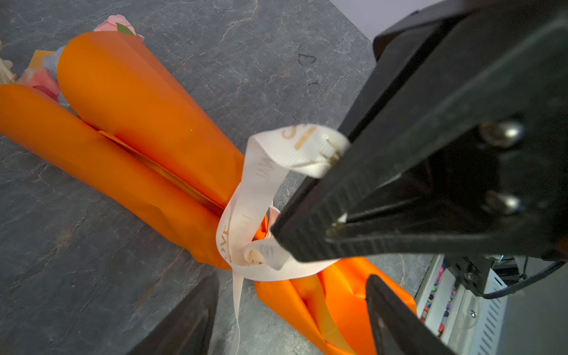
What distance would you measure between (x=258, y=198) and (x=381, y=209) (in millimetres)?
54

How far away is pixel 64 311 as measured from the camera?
0.186 m

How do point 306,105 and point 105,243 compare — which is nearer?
point 105,243

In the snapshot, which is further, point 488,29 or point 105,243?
point 105,243

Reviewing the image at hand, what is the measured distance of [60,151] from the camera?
0.550 ft

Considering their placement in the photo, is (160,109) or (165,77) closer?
(160,109)

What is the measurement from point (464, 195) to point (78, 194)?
33.2 cm

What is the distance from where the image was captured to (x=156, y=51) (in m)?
0.326

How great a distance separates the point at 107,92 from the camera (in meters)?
0.154

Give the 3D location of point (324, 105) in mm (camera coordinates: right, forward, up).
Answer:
(72, 387, 125)

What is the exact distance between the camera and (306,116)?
0.364 metres

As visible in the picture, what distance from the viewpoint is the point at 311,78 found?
0.407 metres

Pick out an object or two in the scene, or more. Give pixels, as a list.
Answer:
- knot (255,255)

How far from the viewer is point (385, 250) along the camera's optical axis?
0.066 metres

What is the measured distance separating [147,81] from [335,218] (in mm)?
203

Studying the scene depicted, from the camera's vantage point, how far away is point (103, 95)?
153mm

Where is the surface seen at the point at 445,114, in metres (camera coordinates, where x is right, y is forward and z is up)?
(0.033, 0.042, 0.012)

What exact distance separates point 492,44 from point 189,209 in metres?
0.199
